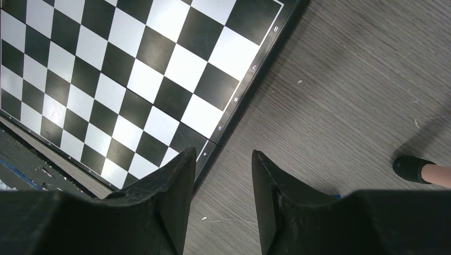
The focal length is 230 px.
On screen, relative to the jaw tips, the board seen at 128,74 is higher.
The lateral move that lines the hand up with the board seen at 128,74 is 9.1 centimeters to the left.
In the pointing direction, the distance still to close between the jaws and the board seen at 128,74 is 9.7 centimeters.
